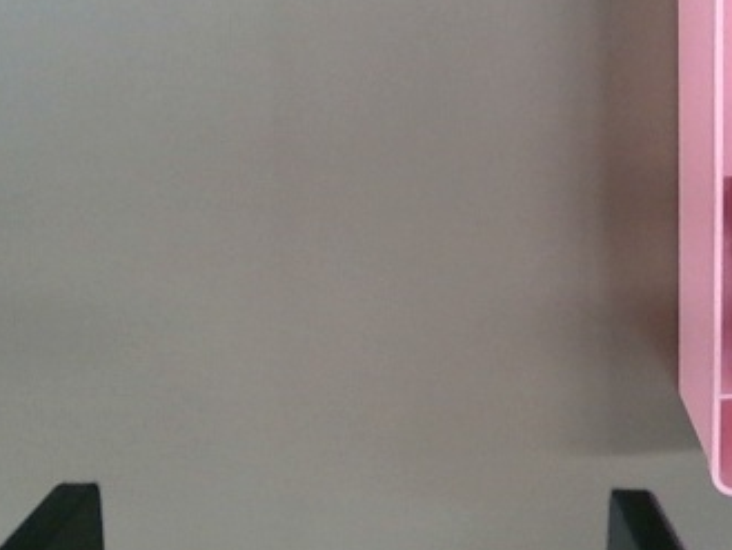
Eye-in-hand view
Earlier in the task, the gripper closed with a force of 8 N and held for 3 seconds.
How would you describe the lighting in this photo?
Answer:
Dim, with soft shadows
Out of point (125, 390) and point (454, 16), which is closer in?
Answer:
point (454, 16)
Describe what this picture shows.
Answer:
A mostly empty grey surface with part of a pink compartmented container at the right edge and dark gripper tips at the bottom corners.
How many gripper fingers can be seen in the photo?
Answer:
Two gripper fingers can be seen.
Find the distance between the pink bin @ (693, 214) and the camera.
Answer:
roughly 51.1 cm
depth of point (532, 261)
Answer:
roughly 57.0 cm
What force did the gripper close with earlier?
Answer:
The gripper closed with a force of 8 N.
